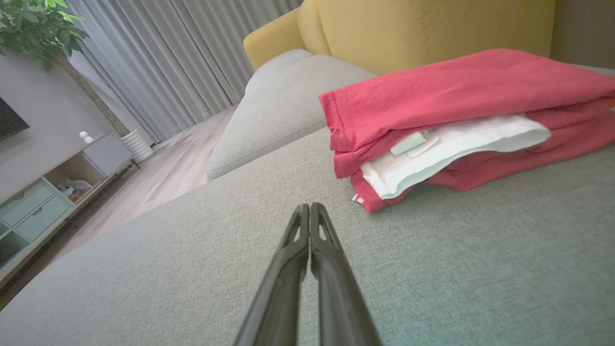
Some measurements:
Q: What's the depth to the spot at (94, 92)? I need it in inches. Digits only.
A: 105.2
Q: How much is the distance from the spot at (94, 92) to the low cabinet near (48, 192)? I need it in inches. Digits only.
A: 62.0
Q: I want to know how far the low cabinet near (48, 192) is from the camera. I need it in inches. Digits only.
A: 68.9
Q: From this vantage point, how far off is the spot at (455, 14)? I need it in inches. Digits only.
A: 17.0
